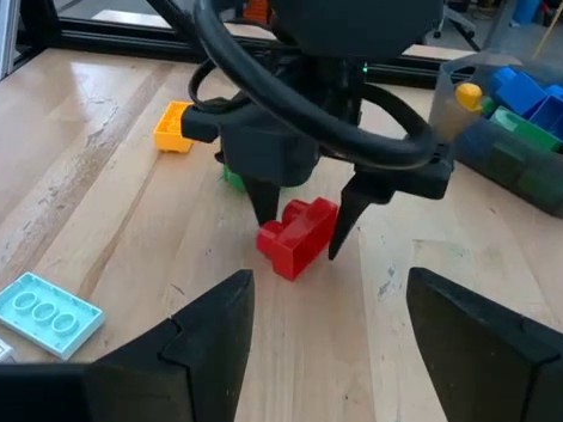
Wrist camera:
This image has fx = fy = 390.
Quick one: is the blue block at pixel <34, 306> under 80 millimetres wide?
yes

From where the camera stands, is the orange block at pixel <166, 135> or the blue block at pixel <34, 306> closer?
the blue block

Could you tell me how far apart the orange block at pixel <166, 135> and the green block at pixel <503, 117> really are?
329 millimetres

